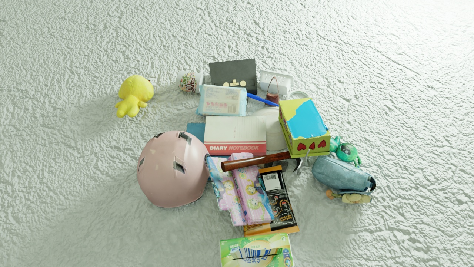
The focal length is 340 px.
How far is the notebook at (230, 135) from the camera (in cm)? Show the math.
Opposite edges: (204, 135), (266, 135)
Actual size ≈ 20.9 cm
Size in pixels = 266 − 204 = 62 px
Depth = focal length × actual size / size in pixels = 340 × 20.9 / 62 = 114.6 cm
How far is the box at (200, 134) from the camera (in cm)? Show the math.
Opposite edges: (190, 122), (226, 158)
Actual size ≈ 17.2 cm
Size in pixels = √((226 − 190)² + (158 − 122)²) = 51 px
Depth = focal length × actual size / size in pixels = 340 × 17.2 / 51 = 114.7 cm
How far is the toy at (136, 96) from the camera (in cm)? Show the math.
Opposite edges: (134, 74), (134, 116)
Actual size ≈ 15.6 cm
Size in pixels = 116 − 74 = 42 px
Depth = focal length × actual size / size in pixels = 340 × 15.6 / 42 = 126.3 cm
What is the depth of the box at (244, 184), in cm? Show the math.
Opposite edges: (233, 153), (255, 224)
Actual size ≈ 21.8 cm
Size in pixels = √((255 − 233)² + (224 − 153)²) = 74 px
Depth = focal length × actual size / size in pixels = 340 × 21.8 / 74 = 100.2 cm
